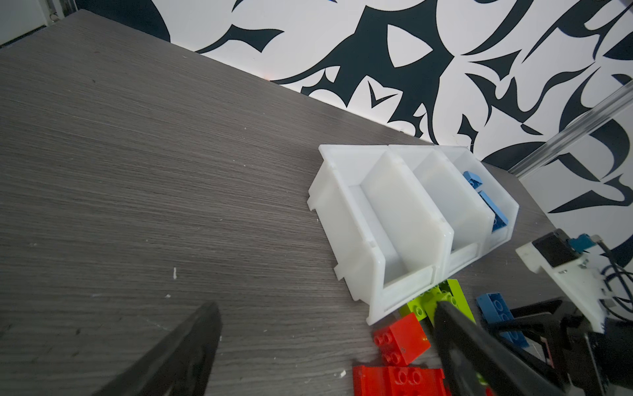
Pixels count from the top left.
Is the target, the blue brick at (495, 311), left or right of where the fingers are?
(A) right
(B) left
A
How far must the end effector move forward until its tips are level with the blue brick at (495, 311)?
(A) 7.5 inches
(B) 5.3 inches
B
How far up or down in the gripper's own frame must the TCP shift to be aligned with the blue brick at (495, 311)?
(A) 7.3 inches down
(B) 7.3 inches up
A
